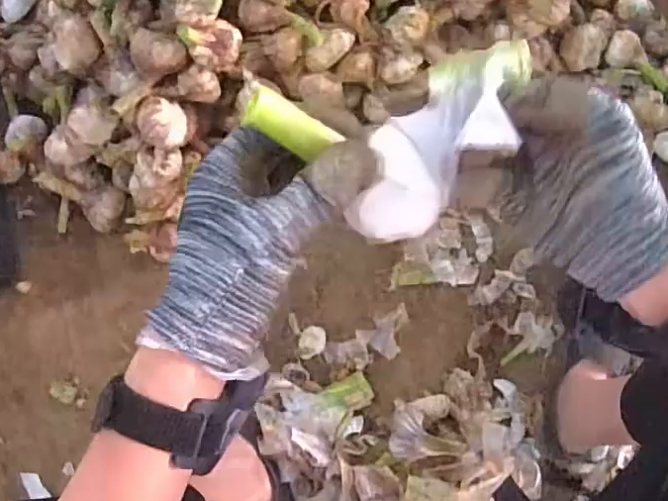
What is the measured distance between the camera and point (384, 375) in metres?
0.740

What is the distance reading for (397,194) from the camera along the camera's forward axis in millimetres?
272

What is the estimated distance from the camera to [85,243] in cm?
75.1

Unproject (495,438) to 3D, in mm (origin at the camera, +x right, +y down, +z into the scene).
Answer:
(197, 222, 689)

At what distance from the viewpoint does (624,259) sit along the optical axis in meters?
0.261

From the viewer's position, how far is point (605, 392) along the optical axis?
66.1cm

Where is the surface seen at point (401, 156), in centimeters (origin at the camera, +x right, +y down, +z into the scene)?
(3.1, -4.3, 27.5)

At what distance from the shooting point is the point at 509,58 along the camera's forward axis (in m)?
0.287

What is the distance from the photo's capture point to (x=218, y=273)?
0.838 feet

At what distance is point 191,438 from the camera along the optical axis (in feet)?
0.891

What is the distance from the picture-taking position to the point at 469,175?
0.893ft
